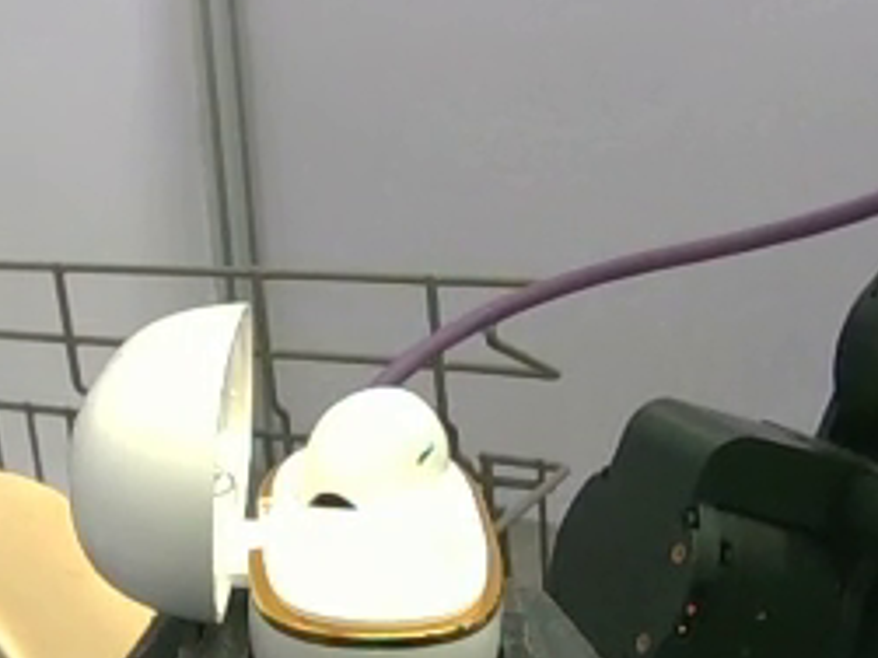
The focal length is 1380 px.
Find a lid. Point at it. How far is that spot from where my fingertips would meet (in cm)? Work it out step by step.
Where the fingertips would meet: at (374, 611), depth ≈ 14.9 cm
Lid: at (166, 425), depth ≈ 11.6 cm
Forward = object depth − fingertip depth = 11.6 − 14.9 = -3.3 cm
Right of the fingertips ≈ -1.7 cm
Down from the fingertips ≈ -2.0 cm
Total distance = √(forward² + right² + down²) = √((-3.3)² + (-1.7)² + (-2.0)²) = 4.2 cm
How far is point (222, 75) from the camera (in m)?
1.030
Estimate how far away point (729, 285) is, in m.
0.872
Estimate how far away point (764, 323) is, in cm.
86.5
